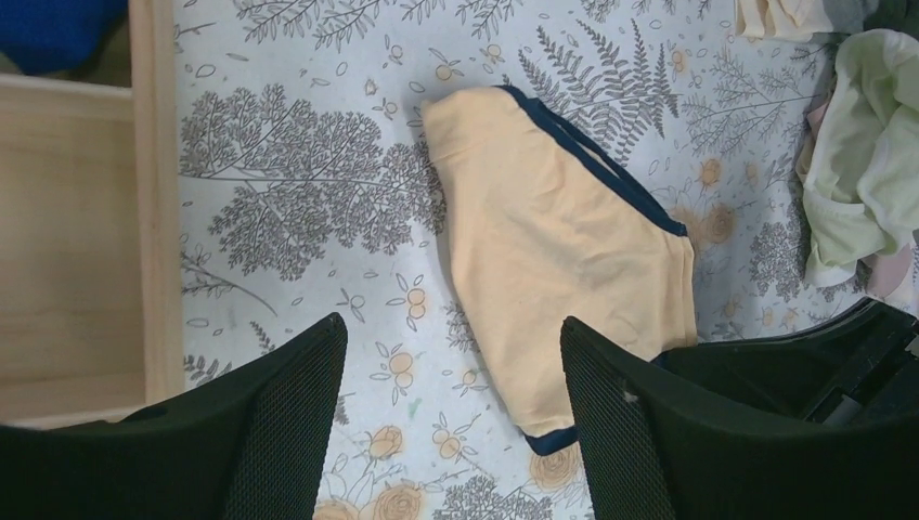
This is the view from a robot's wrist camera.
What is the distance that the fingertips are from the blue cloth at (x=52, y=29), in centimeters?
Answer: Right now, the blue cloth at (x=52, y=29) is 16.6 cm from the gripper tips.
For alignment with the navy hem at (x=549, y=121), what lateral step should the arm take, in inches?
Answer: Compared with the fingertips, the navy hem at (x=549, y=121) sits off to the side by 2.0 in to the right.
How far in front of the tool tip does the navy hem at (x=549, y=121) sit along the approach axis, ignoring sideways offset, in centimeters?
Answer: Measured along the approach axis, the fingertips are short of the navy hem at (x=549, y=121) by 14.9 cm.
